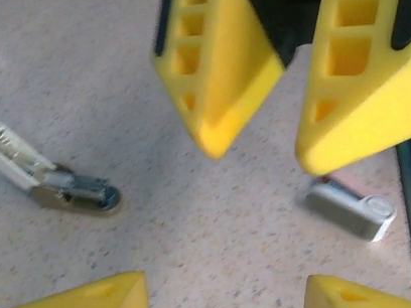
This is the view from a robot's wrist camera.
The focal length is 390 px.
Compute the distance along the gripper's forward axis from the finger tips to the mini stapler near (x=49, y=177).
Approx. 18.4 centimetres.
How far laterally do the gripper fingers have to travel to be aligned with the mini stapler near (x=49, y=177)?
13.4 centimetres to the left.
